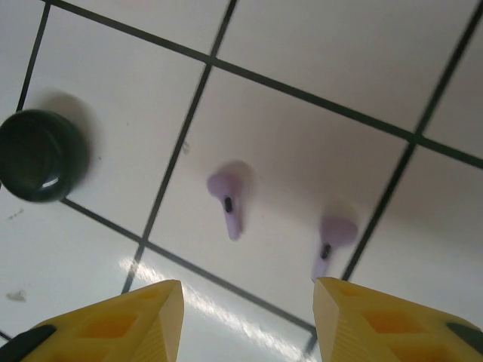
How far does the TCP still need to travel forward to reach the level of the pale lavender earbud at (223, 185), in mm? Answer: 62 mm
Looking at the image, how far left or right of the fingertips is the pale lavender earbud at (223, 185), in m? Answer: 0.011 m to the left
